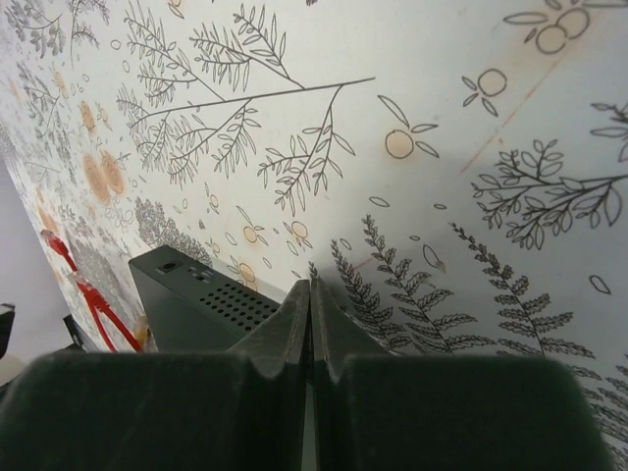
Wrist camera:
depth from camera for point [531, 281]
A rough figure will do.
9 cm
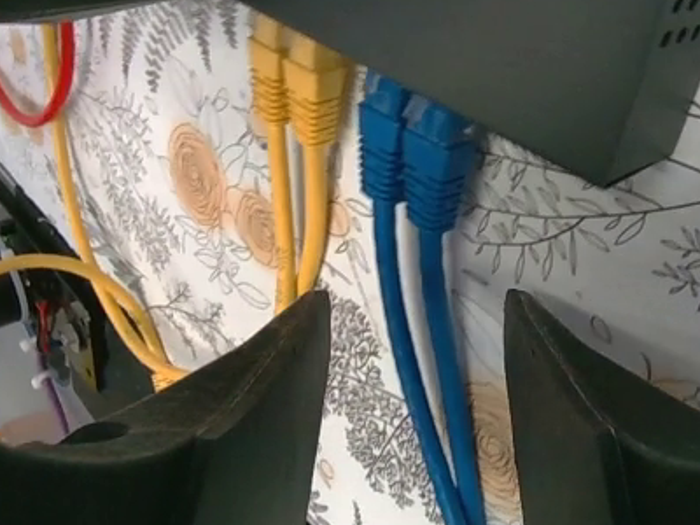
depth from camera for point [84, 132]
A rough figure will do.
33 cm
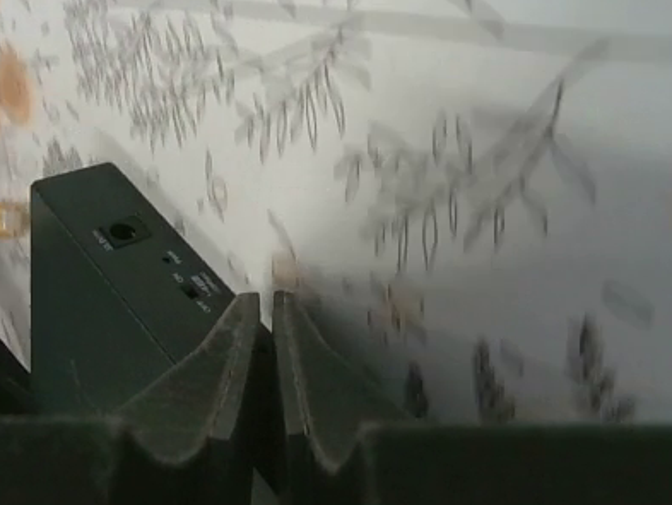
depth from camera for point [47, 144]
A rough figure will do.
22 cm
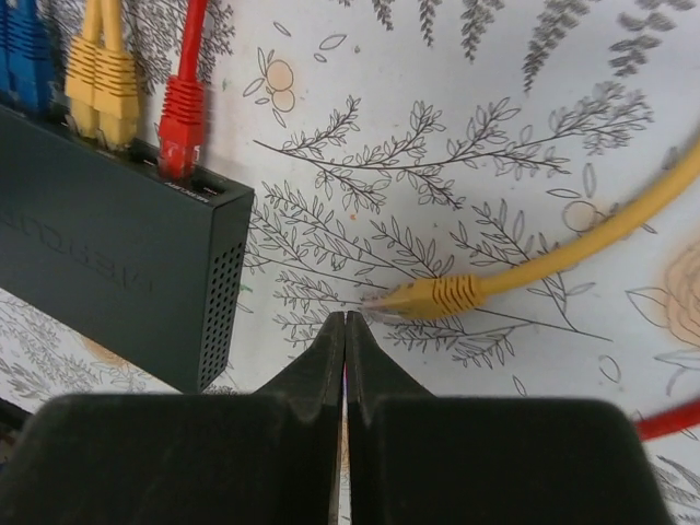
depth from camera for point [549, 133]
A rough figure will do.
12 cm
